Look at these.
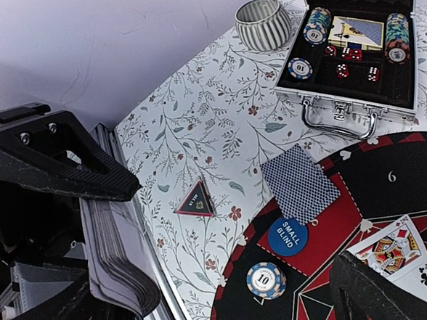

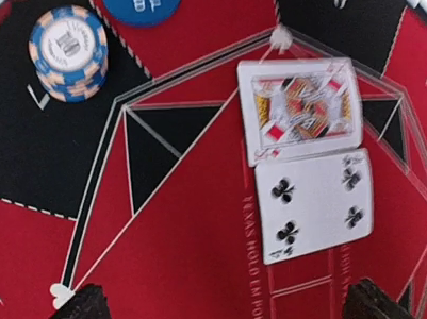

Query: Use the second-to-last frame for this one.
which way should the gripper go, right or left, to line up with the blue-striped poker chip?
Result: right
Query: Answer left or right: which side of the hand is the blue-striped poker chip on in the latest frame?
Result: left
